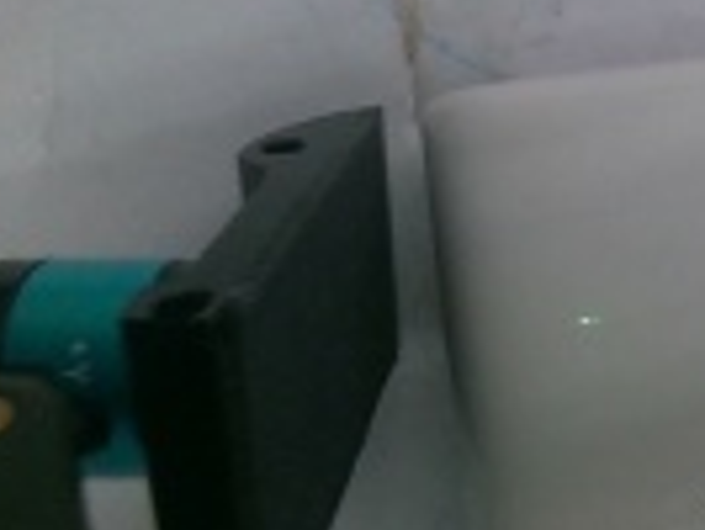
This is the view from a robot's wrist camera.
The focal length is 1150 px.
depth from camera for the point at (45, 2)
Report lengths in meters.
0.117m

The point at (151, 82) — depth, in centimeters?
11.5cm

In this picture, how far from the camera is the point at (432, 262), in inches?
3.8in

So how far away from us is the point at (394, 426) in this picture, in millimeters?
112mm

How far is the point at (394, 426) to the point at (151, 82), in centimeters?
4.0cm

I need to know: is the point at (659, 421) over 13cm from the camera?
No

